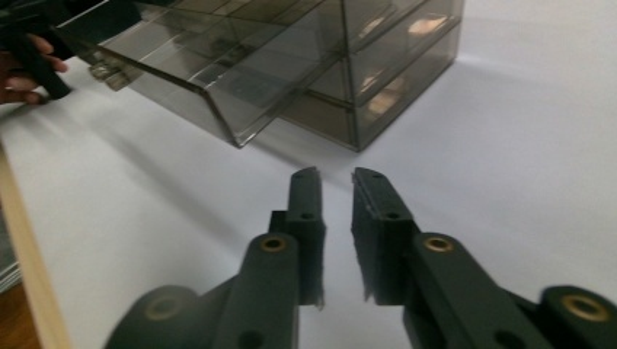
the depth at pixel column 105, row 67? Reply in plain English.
In this image, the depth of pixel column 105, row 67 is roughly 18.4cm.
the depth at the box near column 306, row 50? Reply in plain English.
In this image, the depth of the box near column 306, row 50 is roughly 14.6cm.
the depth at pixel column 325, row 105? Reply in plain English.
In this image, the depth of pixel column 325, row 105 is roughly 20.4cm.
